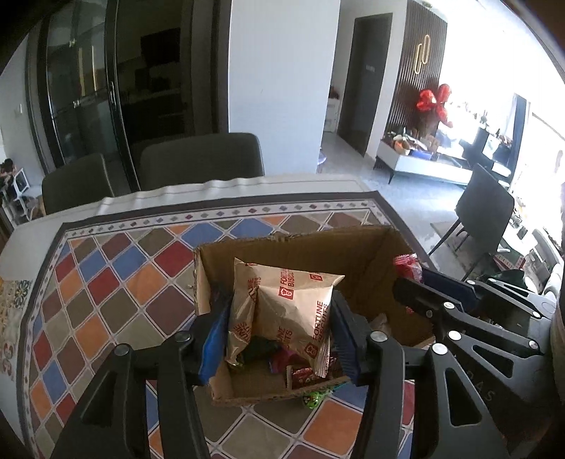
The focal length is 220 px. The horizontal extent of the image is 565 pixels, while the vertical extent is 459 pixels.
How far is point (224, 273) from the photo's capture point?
233mm

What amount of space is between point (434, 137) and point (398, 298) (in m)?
2.848

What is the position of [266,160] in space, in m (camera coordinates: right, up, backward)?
(-0.089, 0.519, -1.350)

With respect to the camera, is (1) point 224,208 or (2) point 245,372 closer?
(2) point 245,372

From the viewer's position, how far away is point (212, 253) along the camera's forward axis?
20.9cm

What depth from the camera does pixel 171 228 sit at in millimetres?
430

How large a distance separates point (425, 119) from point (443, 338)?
2814mm

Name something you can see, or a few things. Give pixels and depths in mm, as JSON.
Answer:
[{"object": "colourful diamond-pattern tablecloth", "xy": [116, 282], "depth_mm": 320}, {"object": "open cardboard box", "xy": [356, 254], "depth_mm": 269}]

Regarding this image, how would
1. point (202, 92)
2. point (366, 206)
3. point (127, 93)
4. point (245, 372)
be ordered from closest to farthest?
point (245, 372), point (366, 206), point (202, 92), point (127, 93)

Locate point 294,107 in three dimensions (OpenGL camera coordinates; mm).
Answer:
(87, 791, -1122)

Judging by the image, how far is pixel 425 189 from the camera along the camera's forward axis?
7.252ft

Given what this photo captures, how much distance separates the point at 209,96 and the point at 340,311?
1.410m

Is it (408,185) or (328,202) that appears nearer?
(328,202)

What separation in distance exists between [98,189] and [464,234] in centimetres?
272.3

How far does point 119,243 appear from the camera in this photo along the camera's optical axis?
0.388 metres

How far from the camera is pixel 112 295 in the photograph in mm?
302

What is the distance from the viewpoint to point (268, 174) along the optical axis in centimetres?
142.6

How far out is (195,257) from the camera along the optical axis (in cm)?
19.1
